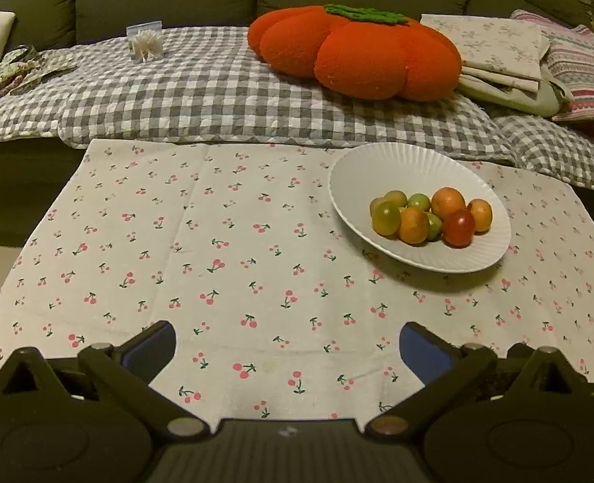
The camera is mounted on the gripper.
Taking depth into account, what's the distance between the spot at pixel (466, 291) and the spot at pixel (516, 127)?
Approx. 45.7 cm
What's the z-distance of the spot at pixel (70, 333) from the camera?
Approx. 25.9 cm
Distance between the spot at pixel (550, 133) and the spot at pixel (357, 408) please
Approx. 64.9 cm
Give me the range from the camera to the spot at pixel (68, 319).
Approx. 26.8 cm
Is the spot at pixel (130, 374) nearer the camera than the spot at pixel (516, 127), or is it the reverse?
The spot at pixel (130, 374)
